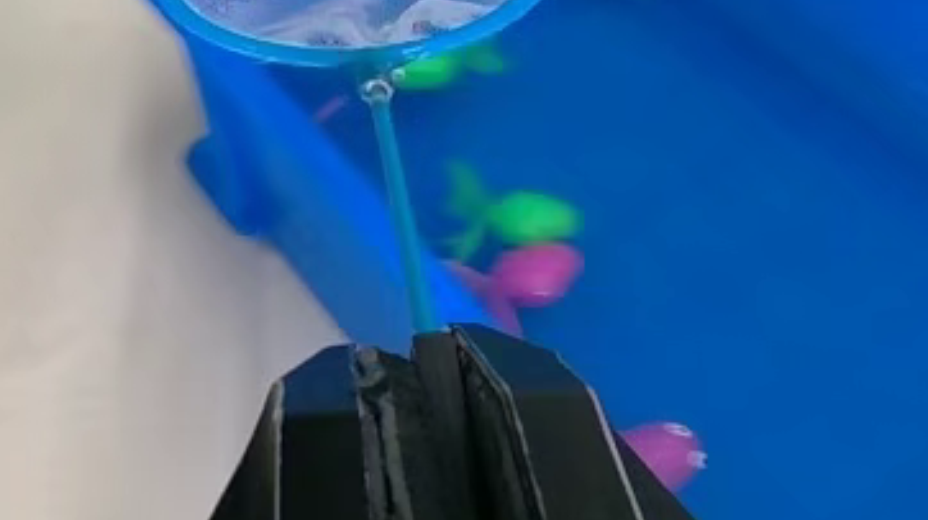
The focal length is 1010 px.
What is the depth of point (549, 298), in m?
0.25
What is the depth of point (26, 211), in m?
0.30
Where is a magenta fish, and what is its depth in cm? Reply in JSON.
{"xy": [665, 444], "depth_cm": 22.6}
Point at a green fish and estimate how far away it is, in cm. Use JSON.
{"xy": [524, 219], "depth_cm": 26.0}
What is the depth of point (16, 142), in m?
0.32
